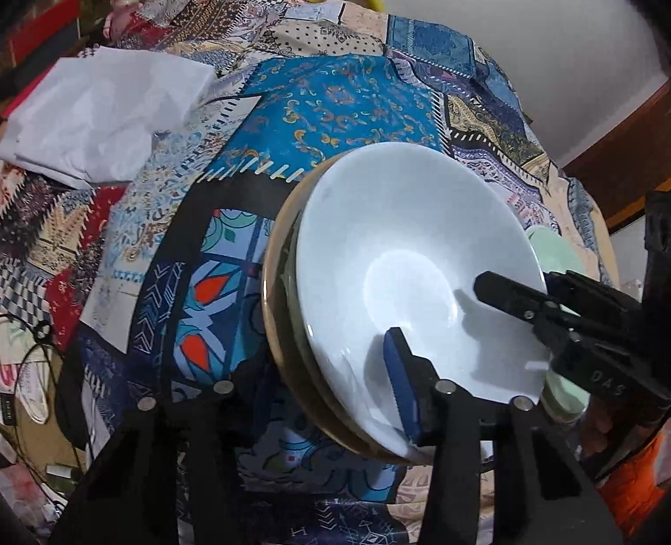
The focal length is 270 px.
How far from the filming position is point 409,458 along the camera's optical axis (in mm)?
73

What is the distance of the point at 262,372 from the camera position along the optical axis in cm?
8.6

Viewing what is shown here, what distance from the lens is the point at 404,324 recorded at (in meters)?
0.135

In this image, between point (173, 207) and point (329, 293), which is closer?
point (329, 293)

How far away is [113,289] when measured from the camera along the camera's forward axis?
140mm

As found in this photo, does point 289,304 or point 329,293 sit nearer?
point 289,304

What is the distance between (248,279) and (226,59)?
0.520 meters

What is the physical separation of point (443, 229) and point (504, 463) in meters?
0.127

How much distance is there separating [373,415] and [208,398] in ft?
0.177

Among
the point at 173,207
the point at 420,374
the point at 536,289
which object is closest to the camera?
the point at 420,374

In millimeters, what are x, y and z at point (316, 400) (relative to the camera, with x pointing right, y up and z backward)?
(-6, -43, -84)

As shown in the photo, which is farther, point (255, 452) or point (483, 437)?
point (255, 452)

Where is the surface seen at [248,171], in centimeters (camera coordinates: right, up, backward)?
(-5.3, 6.2, -15.1)

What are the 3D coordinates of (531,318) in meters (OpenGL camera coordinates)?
(0.102, -0.024, -0.112)

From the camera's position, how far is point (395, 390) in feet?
0.290

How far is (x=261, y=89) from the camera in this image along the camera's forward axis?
0.776ft

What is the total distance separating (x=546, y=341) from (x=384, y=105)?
0.253 meters

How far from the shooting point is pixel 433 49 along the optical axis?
1.645ft

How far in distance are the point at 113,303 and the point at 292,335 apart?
0.463 ft

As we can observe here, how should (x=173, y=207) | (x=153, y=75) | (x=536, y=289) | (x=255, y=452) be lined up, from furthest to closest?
(x=153, y=75) → (x=173, y=207) → (x=536, y=289) → (x=255, y=452)

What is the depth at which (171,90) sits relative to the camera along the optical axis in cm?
29.1

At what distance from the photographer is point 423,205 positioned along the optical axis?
141 mm

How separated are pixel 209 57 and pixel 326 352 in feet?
1.902
